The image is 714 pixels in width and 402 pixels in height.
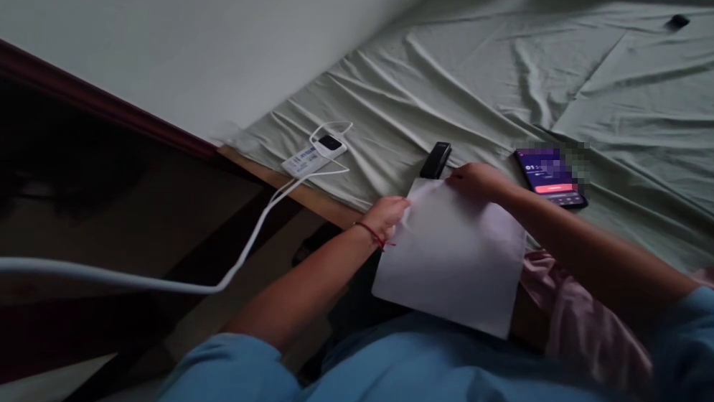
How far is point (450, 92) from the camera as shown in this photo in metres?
0.508

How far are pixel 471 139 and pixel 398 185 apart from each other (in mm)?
207

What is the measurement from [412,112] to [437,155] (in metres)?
0.204

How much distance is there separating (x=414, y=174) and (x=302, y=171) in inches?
9.63

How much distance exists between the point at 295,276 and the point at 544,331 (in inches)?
14.03

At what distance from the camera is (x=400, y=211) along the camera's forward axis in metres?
0.349

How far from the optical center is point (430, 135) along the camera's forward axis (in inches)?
18.51

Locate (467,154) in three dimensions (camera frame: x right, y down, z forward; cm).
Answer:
(22.7, -12.7, 42.6)

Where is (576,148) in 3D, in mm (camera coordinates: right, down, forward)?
(388, -122, 324)

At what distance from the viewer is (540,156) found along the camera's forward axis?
1.143 ft

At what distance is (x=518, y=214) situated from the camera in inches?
10.60

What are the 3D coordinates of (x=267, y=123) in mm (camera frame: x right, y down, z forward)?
(-247, -292, 689)

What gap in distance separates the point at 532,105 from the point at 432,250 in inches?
18.58

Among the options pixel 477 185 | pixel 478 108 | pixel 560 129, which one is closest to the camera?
pixel 477 185

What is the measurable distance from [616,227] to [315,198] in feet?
1.825

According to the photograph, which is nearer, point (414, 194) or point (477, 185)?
point (477, 185)

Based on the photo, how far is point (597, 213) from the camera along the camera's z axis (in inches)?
11.97

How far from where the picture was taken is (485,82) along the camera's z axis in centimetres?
48.6

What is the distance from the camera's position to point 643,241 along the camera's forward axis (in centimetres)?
27.4

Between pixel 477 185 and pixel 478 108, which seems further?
pixel 478 108

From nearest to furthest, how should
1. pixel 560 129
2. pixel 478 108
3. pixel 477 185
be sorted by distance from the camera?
1. pixel 477 185
2. pixel 560 129
3. pixel 478 108

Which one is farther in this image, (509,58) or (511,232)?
(509,58)

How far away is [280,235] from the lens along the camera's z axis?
1.126m
